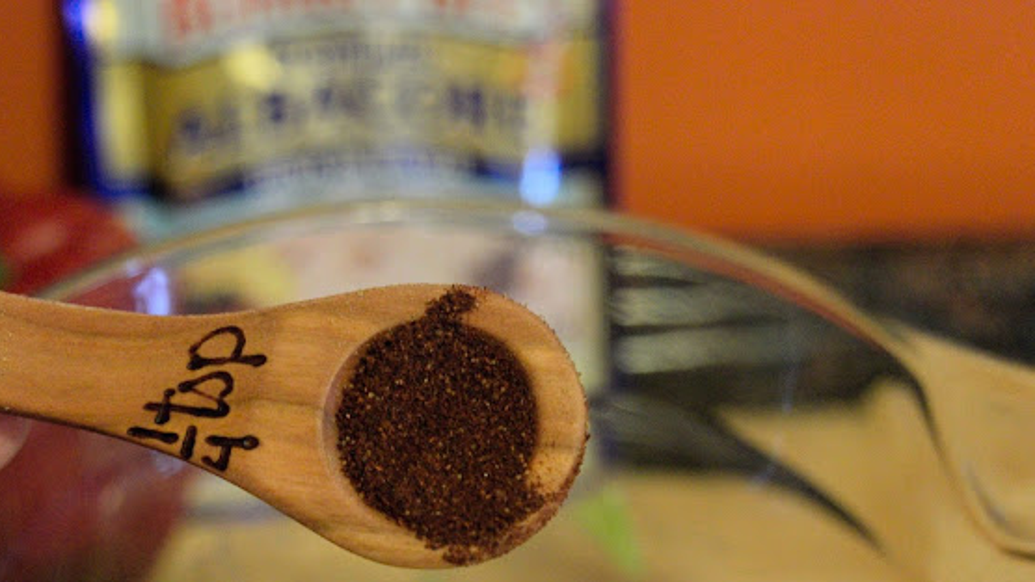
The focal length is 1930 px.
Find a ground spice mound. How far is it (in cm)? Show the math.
Position in the image: (442, 430)
Edges: (417, 320), (471, 560)
Span in the image = √((471 − 417)² + (560 − 320)²) = 246 px
Actual span ≈ 2.0 cm
Distance = focal length × actual span ÷ span in the image = 1930 × 2.0 ÷ 246 = 15.7 cm
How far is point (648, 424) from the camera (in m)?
0.23
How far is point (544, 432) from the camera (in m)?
0.16
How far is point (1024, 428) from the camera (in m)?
0.18
